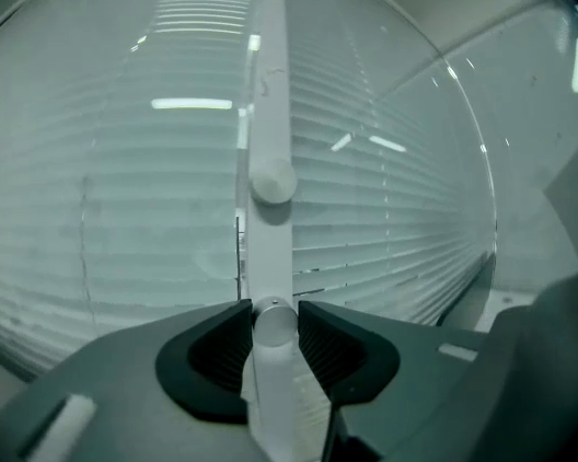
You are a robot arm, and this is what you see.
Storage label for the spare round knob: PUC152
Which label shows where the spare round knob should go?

The spare round knob should go to the place labelled PUC152.

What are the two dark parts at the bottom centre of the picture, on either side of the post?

Black gripper fingers

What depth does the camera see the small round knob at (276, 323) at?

9.9 centimeters.

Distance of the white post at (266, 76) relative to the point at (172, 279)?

18.3 centimeters.

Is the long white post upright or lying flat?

The long white post is upright.

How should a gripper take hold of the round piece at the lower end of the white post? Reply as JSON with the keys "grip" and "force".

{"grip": "close the two fingers evenly on opposite sides of the round piece", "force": "gentle but firm"}

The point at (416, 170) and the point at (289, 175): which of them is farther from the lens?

The point at (416, 170).

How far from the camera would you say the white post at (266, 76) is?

10.8 centimeters.

